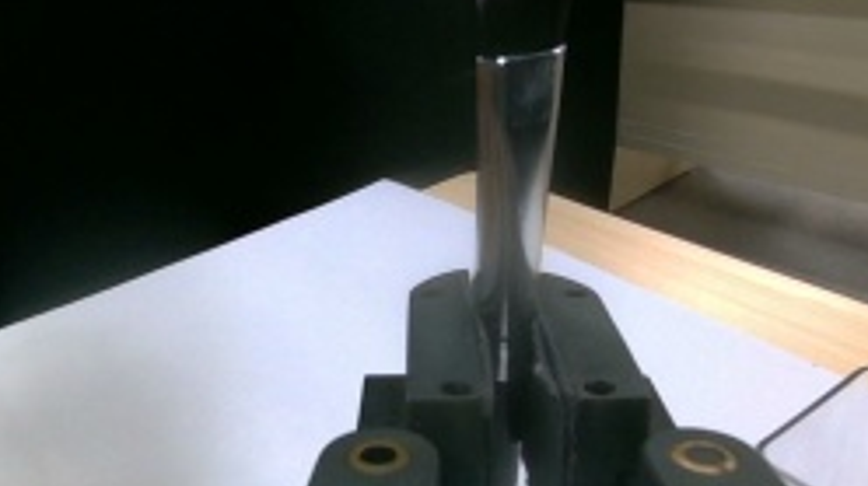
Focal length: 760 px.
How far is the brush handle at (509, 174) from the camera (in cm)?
8.6
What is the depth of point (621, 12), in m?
1.29
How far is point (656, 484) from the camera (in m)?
0.07
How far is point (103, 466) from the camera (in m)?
0.38
